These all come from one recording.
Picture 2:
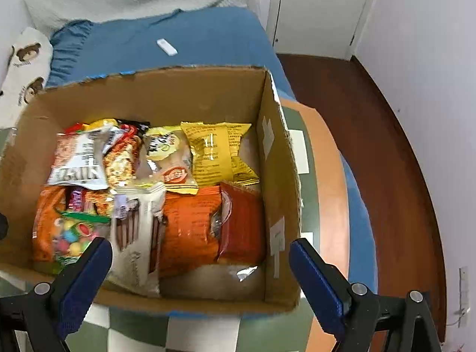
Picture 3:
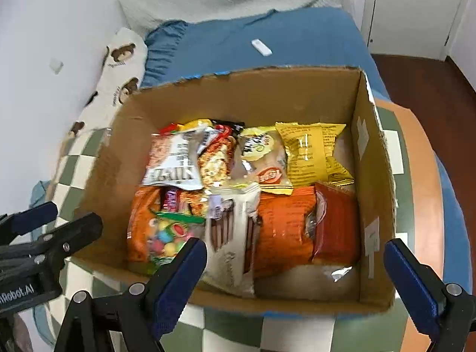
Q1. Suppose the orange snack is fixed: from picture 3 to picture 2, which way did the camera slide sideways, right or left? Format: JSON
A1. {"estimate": "right"}

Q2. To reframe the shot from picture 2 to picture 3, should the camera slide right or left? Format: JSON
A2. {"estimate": "left"}

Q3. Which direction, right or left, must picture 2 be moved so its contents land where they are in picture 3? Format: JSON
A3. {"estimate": "right"}

